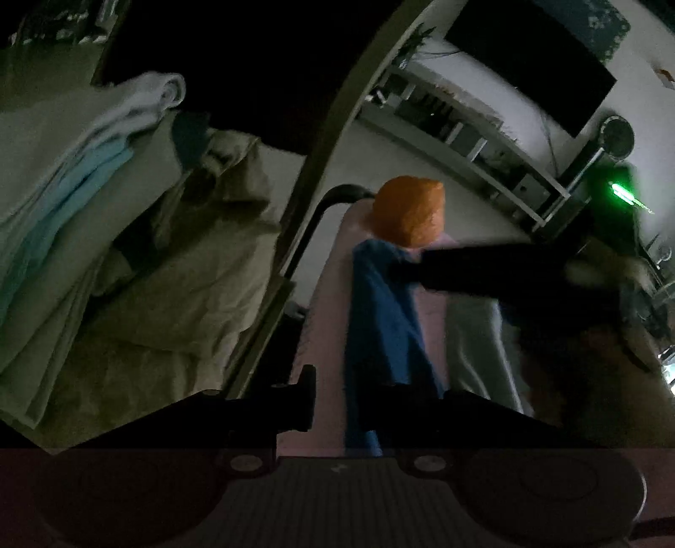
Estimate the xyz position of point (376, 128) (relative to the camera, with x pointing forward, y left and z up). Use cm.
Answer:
(199.1, -25.1, 120.5)

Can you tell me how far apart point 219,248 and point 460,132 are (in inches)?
81.13

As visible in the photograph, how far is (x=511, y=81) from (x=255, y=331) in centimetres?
231.1

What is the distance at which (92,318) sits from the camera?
0.14 metres

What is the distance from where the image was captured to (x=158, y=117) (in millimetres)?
132

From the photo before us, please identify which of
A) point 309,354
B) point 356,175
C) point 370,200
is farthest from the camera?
point 356,175

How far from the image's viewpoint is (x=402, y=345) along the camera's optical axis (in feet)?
0.93

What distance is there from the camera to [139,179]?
128 millimetres

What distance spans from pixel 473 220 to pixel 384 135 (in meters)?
0.86

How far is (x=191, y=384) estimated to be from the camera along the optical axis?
0.16 meters

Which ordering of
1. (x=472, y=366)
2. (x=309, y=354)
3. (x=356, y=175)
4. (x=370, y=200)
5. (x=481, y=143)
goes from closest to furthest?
(x=309, y=354)
(x=472, y=366)
(x=370, y=200)
(x=356, y=175)
(x=481, y=143)

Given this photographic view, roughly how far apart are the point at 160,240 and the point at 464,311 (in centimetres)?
33.5

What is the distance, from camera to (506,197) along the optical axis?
2054 millimetres

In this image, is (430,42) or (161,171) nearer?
(161,171)

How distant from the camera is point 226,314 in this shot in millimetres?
194

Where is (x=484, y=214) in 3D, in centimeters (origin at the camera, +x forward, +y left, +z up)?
(186.0, -93.7, 55.4)

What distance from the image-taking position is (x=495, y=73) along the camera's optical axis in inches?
60.38

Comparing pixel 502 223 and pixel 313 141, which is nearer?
pixel 313 141

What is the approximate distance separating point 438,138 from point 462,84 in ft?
1.49

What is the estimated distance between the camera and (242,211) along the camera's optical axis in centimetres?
23.4

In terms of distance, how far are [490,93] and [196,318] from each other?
233.8 centimetres

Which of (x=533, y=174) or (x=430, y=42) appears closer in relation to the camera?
(x=430, y=42)

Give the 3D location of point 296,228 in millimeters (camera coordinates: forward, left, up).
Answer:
(327, 46, 75)
